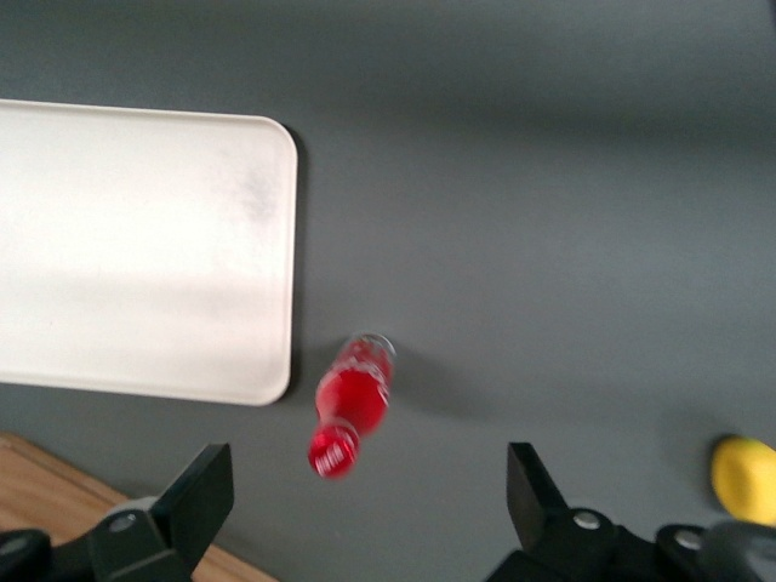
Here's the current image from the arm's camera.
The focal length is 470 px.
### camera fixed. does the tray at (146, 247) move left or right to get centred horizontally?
right

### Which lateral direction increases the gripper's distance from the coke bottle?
right

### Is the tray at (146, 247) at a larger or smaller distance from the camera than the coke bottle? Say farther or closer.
farther

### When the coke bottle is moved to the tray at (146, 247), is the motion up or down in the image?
up

